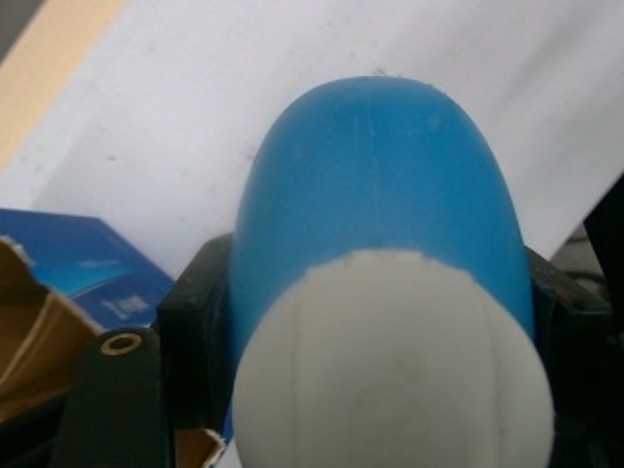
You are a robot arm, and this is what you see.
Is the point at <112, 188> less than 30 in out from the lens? yes
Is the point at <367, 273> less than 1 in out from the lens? no
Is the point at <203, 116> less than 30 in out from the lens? yes
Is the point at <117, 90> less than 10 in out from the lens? no
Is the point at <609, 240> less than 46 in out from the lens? yes
